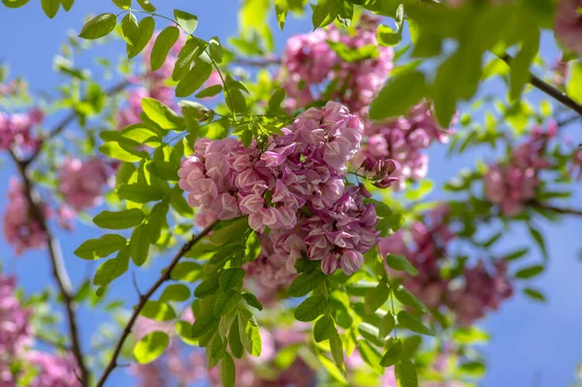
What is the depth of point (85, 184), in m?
3.021
